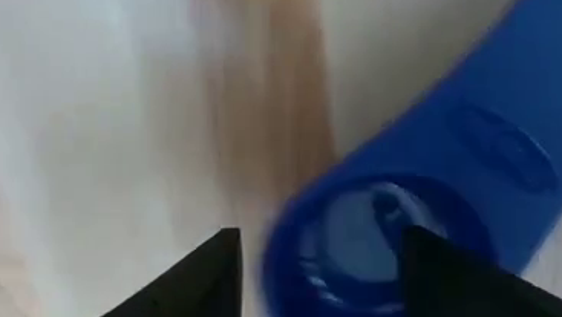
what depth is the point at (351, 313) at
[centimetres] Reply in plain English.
Maybe 12.1 centimetres.
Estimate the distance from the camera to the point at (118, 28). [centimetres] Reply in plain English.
11.9 centimetres, roughly.
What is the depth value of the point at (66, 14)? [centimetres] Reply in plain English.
That's 11.8 centimetres.
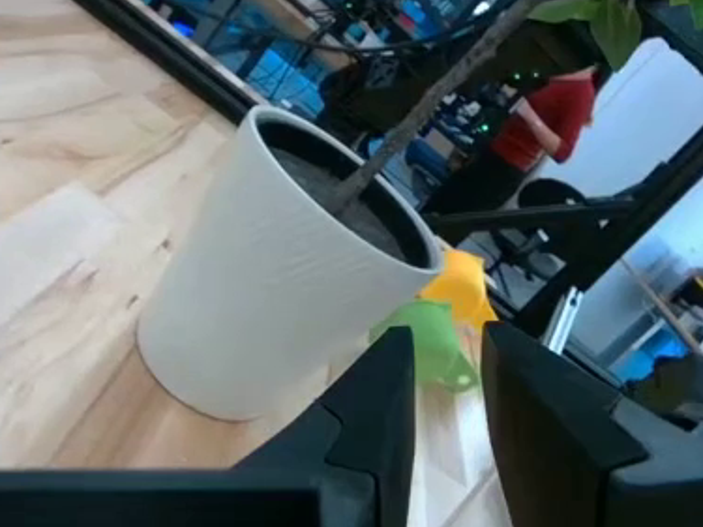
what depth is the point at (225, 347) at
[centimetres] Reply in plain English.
Maybe 31.1 centimetres.
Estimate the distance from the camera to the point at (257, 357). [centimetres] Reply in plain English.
31.3 centimetres, roughly.
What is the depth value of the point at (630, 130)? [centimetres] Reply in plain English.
That's 335.7 centimetres.
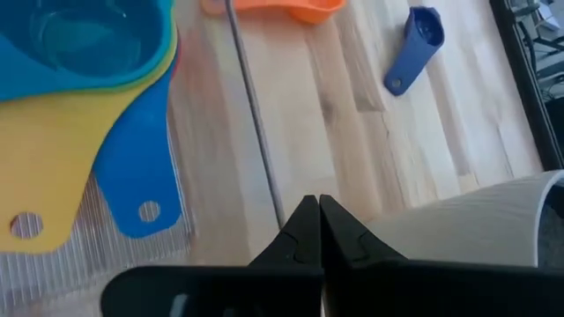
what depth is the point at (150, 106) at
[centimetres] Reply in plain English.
Maybe 13.3 centimetres.
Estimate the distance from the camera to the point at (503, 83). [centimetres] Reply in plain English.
45.1 centimetres, roughly.
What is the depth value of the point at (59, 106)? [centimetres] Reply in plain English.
That's 11.3 centimetres.
